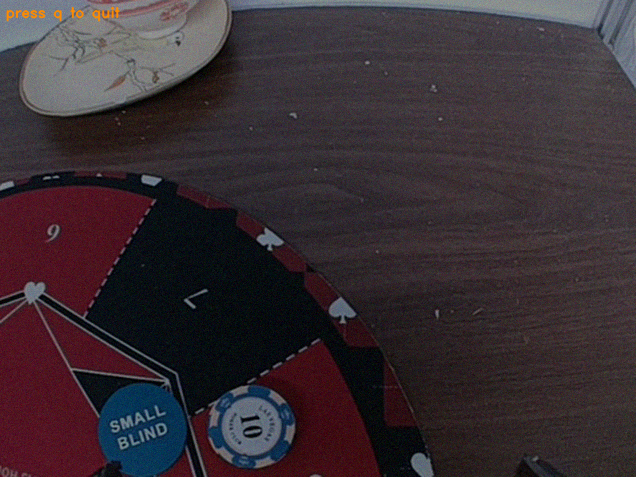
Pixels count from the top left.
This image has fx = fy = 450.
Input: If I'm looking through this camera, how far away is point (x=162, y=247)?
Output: 258 mm
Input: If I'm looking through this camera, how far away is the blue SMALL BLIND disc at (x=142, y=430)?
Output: 199 mm
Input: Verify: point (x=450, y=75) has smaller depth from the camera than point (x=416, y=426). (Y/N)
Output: N
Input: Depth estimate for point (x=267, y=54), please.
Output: 361 mm
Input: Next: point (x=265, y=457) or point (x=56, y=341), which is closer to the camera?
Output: point (x=265, y=457)
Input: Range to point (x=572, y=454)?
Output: 193 mm
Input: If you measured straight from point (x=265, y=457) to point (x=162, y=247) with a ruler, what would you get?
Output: 136 mm
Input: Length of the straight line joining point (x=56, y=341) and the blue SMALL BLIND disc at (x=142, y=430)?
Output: 78 mm
